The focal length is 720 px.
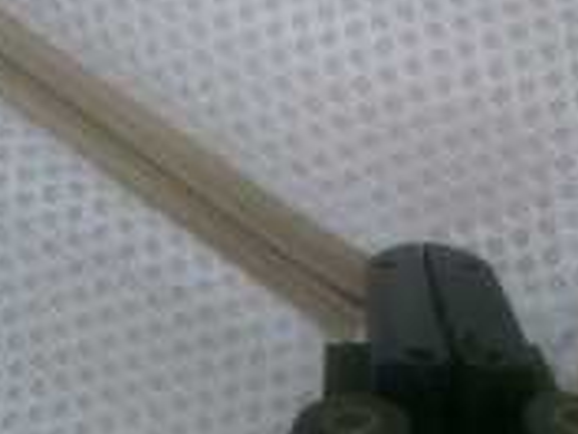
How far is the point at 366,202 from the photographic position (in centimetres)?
10.0

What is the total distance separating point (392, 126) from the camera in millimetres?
101

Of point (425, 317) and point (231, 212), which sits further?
point (231, 212)

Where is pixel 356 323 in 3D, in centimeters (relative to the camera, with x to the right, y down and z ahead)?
(0.9, 1.4, 9.6)

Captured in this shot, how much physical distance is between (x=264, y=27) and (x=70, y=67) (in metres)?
0.035

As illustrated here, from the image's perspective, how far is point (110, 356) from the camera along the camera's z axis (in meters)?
0.103

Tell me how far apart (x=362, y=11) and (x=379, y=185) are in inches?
1.29

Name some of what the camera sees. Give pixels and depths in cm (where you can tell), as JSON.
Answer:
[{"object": "band", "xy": [73, 113]}, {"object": "cloth", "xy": [402, 27], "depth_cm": 11.4}]

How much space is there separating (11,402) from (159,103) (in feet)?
0.164

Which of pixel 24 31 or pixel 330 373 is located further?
pixel 24 31

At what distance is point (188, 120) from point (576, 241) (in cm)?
5.9

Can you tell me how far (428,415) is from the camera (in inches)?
2.64

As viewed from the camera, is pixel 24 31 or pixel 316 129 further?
pixel 24 31

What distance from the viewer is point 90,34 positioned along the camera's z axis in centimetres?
13.1

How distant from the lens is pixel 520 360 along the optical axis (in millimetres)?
66

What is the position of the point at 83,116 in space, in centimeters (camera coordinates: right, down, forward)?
(-3.2, -1.6, 11.8)

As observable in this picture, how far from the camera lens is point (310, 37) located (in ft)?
0.386

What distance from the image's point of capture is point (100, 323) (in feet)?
0.341
